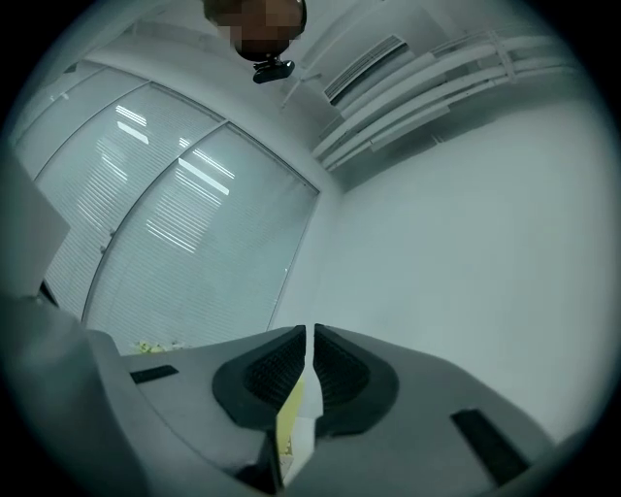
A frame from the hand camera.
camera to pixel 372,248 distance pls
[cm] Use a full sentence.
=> The z-distance from the camera to pixel 372,248 is 96.7 centimeters.
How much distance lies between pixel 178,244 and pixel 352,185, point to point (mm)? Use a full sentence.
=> Pixel 178,244 and pixel 352,185 sit about 1835 millimeters from each other.
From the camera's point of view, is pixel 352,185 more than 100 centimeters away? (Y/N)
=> Y
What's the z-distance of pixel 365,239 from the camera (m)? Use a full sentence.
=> The camera sees pixel 365,239 at a depth of 1.068 meters.
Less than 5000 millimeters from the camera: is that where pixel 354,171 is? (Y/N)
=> Y
